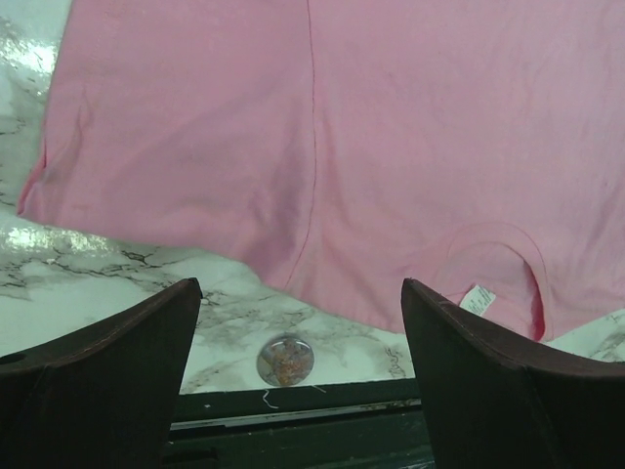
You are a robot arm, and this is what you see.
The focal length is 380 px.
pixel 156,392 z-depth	0.109 m
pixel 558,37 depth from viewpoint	0.311 m
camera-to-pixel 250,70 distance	0.231 m
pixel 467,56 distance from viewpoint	0.284 m
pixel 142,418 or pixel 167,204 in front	pixel 142,418
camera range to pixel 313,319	0.297 m
